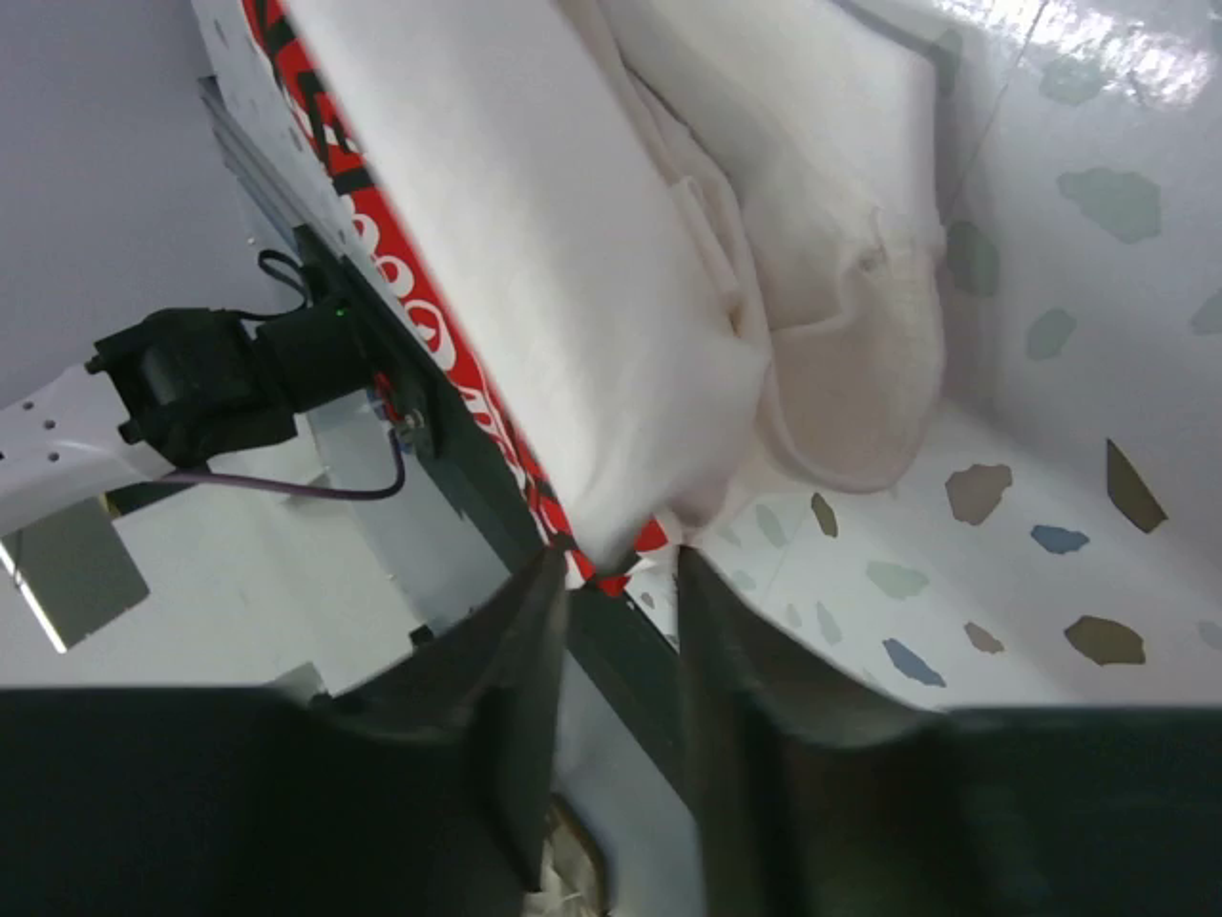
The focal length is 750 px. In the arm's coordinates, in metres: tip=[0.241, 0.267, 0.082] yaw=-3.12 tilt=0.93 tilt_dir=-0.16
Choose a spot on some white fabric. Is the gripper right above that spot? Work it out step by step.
White fabric: at (592, 249)
Spot straight below the gripper: (860, 422)
Gap right in the image ≈ -0.026 m
Gap up in the image ≈ 0.052 m
Image right, in the arm's axes = (cos(yaw), sin(yaw)) = (cos(-3.12), sin(-3.12)) = (-1.000, -0.022)
Image up, in the arm's axes = (-sin(yaw), cos(yaw)) = (0.022, -1.000)
Move = gap right × image right + gap up × image up = -0.026 × (-1.000, -0.022) + 0.052 × (0.022, -1.000) = (0.027, -0.051) m
New position = tip + move = (0.241, 0.267) + (0.027, -0.051) = (0.268, 0.216) m
Distance to move = √(0.027² + (-0.051)²) = 0.058 m
Lined up (within 0.02 m)? 0.058 ≥ 0.02, so no
